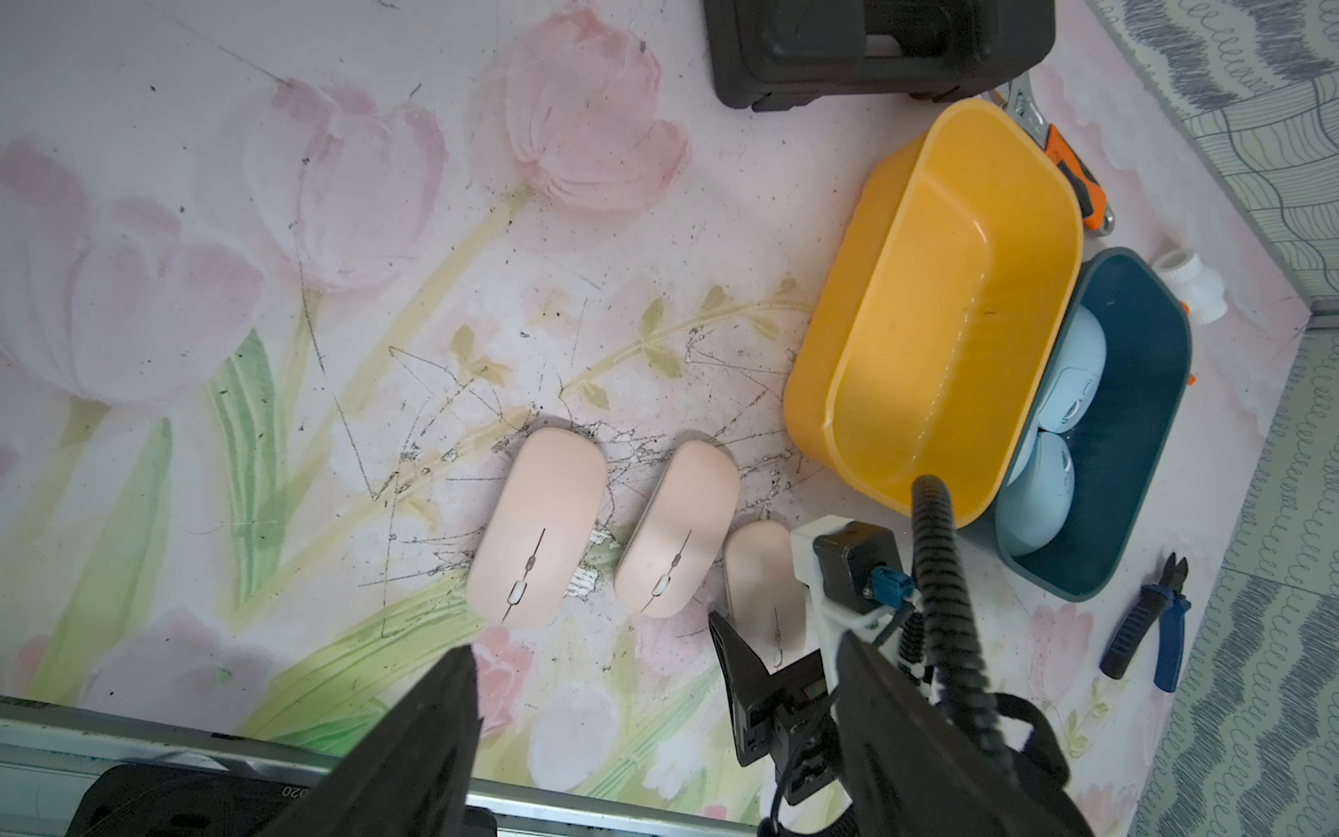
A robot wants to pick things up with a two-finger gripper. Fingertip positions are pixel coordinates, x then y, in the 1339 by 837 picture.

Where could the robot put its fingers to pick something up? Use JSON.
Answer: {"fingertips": [[472, 502], [596, 545]]}

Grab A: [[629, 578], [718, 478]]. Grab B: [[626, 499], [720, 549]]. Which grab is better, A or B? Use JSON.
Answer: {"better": "B", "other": "too_narrow"}

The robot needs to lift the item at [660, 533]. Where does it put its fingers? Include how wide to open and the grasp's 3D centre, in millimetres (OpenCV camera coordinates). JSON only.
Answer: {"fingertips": [[630, 472], [737, 528]], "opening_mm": 88, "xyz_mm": [17, 58, 312]}

